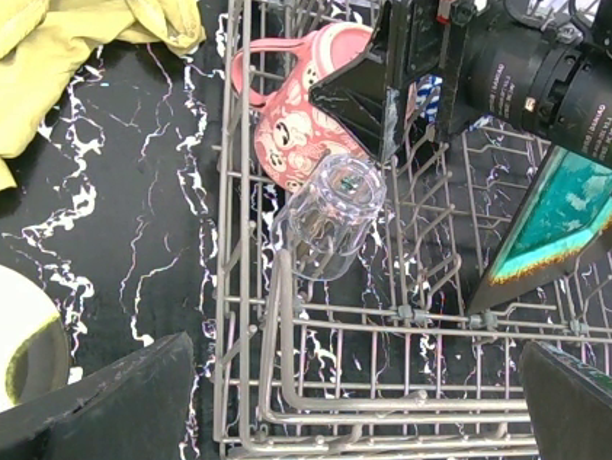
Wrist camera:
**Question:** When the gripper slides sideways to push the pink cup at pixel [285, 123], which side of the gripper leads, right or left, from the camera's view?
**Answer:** Left.

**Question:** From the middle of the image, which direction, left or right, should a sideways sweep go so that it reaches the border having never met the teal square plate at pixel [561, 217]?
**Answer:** Left.

